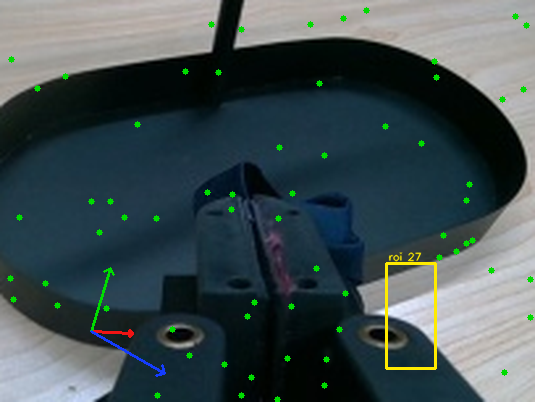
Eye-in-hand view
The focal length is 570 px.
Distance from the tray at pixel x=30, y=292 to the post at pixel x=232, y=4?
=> It's about 17.5cm.
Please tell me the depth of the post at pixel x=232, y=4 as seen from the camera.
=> Roughly 29.3cm.
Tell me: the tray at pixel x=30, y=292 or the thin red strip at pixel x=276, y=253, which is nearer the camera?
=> the thin red strip
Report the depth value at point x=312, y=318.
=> Looks like 7.9cm.
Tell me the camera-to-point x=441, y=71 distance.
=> Depth: 37.4cm.
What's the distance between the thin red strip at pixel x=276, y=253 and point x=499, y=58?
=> They're about 43.2cm apart.
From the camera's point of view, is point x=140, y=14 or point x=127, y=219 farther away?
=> Farther: point x=140, y=14
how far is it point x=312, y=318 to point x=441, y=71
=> It's about 32.6cm.
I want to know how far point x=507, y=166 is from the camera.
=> 34.4cm, roughly.
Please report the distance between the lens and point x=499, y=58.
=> Its depth is about 46.7cm.
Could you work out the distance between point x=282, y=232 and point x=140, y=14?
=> It comes to 35.1cm.
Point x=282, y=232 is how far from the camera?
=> Close to 9.7cm.
